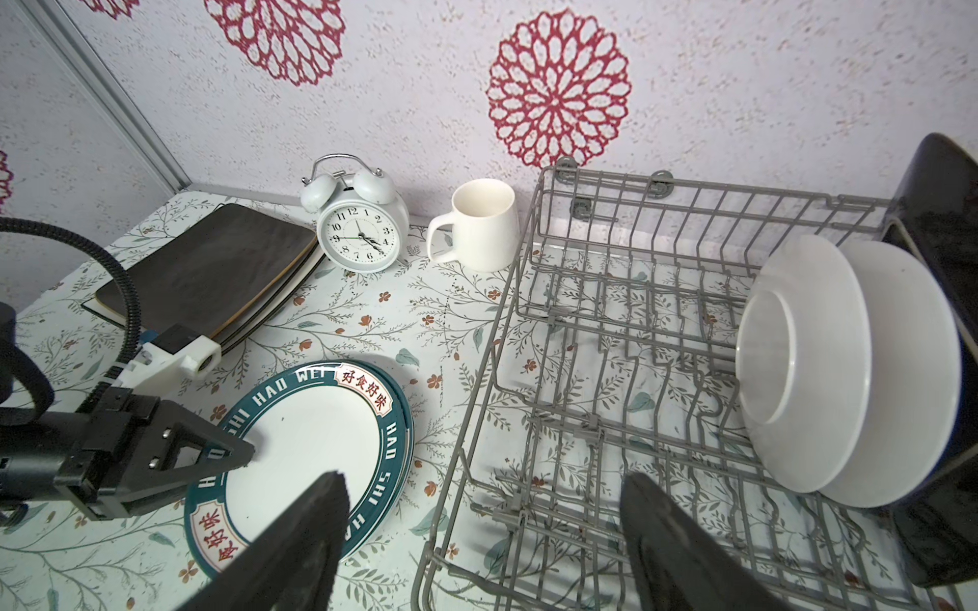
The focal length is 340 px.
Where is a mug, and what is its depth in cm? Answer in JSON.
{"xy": [494, 230], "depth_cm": 42.4}
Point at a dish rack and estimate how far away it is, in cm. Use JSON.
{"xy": [640, 259], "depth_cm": 47.8}
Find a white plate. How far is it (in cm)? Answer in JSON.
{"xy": [803, 336], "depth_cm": 23.9}
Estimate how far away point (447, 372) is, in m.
0.39
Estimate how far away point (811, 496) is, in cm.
29.5
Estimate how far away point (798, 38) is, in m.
0.32
